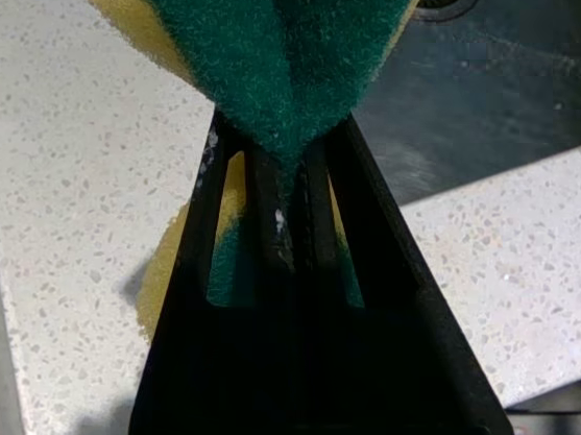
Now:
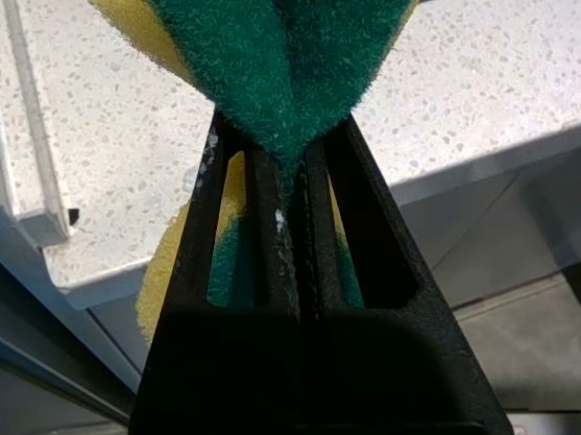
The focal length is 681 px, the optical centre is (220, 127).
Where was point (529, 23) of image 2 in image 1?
[575, 221]
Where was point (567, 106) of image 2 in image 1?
out of view
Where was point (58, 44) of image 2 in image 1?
[26, 247]
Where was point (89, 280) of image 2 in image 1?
out of view
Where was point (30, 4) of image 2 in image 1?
out of view
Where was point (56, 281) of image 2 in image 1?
out of view
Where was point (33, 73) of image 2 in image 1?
out of view
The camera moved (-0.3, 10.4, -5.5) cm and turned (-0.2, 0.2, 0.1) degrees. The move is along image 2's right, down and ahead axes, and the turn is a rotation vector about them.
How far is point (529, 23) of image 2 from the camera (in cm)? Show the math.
Same point in image 1: (575, 221)
Lens distortion: small
With the camera's turn undone = (575, 221) rotated by (0.2, -0.2, -0.1) degrees = (572, 218)
Disparity in y = 218 - 23 = 195 px
Pixels from centre = 218 - 127 = 91 px
Depth = (focal length * move down - pixels from centre * move ahead) / disparity = (681 * 10.4 - 91 * (-5.5)) / 195 = (7082.4 - (-500.5)) / 195 = 7582.9 / 195 = 38.9 cm
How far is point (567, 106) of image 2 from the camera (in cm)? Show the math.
Same point in image 1: out of view, so can't triangulate
Depth ≈ 35.9 cm
